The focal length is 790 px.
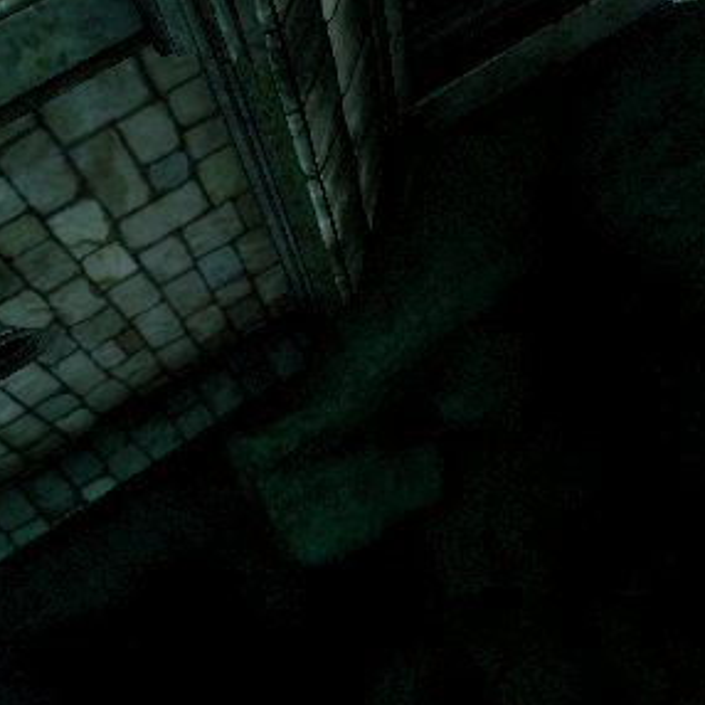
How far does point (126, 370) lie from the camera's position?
6.60m

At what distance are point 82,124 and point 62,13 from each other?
1.16 m

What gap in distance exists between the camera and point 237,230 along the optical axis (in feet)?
20.0

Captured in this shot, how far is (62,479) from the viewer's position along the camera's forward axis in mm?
6910

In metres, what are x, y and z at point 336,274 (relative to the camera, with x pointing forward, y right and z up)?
(6.87, -0.12, 0.64)

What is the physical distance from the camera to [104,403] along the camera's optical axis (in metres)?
6.76

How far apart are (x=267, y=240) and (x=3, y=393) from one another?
2.27 meters

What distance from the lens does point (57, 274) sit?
17.9 ft

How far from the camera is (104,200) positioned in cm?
523

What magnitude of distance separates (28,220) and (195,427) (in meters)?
2.68

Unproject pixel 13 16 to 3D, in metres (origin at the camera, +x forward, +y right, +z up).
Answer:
(3.52, -1.40, 1.39)

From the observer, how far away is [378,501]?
24.6 feet

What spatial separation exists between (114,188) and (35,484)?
9.77ft

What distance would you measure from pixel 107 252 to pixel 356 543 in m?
3.60

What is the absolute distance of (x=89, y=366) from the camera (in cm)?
631

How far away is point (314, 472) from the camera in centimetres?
739

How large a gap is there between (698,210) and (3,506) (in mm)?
6062

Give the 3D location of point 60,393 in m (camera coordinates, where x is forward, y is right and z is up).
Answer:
(6.36, -2.28, -0.35)
